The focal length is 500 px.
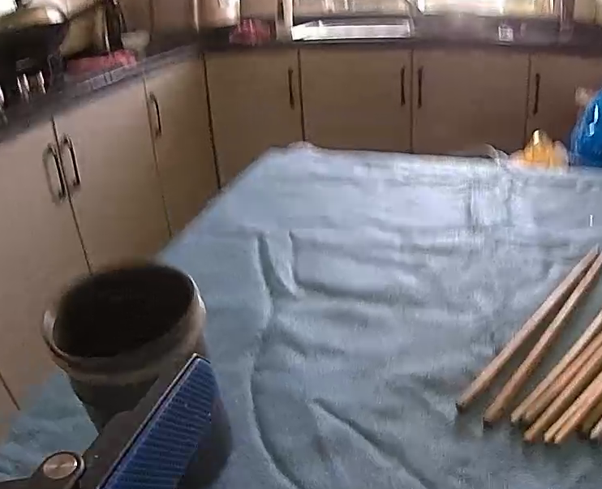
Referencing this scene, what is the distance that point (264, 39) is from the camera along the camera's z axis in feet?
5.190

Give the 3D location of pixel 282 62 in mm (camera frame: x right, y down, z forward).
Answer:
(-78, -592, 1569)

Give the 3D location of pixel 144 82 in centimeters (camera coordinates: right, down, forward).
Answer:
(-47.1, -44.7, 133.9)

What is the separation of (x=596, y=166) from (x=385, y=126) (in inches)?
33.93

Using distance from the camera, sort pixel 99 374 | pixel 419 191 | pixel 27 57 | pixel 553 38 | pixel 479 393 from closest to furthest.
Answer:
pixel 99 374, pixel 479 393, pixel 419 191, pixel 27 57, pixel 553 38

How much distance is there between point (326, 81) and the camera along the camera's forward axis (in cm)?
155.5

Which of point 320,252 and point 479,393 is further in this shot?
point 320,252

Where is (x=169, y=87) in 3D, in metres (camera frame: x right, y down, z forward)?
(-0.430, -0.471, 1.472)

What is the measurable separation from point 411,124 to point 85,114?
988 mm

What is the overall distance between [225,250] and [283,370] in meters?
0.176

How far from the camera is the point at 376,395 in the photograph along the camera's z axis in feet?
0.980

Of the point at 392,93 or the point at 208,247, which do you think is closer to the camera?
the point at 208,247

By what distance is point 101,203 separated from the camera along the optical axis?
124.3 cm

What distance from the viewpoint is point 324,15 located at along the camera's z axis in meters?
1.943

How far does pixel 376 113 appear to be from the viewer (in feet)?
5.106

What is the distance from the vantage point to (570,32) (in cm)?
142.9

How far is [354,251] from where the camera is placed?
45.3cm

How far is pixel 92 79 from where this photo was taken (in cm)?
118.1

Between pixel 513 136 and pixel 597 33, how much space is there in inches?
19.65

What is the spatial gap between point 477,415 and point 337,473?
91 millimetres

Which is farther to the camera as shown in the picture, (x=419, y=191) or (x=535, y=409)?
(x=419, y=191)

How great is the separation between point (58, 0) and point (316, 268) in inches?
67.19

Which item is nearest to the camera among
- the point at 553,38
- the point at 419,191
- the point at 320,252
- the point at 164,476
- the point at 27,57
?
the point at 164,476
